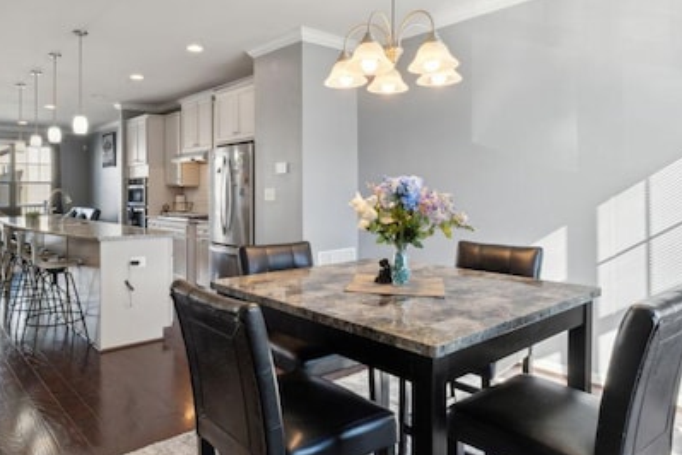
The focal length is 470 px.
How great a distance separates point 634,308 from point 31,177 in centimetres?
1088

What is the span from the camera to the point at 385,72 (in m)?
1.99

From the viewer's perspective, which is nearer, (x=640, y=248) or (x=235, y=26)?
(x=640, y=248)

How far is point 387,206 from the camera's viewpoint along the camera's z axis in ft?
6.33

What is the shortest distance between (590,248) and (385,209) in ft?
6.40

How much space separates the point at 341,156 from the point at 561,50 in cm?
191

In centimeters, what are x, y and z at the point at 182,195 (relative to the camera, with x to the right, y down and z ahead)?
(-251, -51, 711)

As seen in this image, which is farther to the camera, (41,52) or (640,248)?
(41,52)

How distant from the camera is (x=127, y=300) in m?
3.71

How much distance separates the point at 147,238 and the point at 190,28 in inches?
72.3

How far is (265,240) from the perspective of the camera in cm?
449

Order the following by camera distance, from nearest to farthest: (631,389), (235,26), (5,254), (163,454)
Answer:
(631,389)
(163,454)
(235,26)
(5,254)

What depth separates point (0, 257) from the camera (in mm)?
5579

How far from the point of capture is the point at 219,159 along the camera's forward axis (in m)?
5.15

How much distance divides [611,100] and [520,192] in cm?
80

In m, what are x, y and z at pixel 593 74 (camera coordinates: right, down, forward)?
(1.58, -0.99, 3.15)

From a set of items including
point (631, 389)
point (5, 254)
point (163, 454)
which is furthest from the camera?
point (5, 254)

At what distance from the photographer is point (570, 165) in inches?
130

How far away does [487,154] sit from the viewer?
3661mm

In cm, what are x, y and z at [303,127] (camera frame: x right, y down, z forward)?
(-34, -88, 403)

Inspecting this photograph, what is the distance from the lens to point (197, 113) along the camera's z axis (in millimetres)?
5976

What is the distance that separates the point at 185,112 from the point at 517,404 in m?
5.79
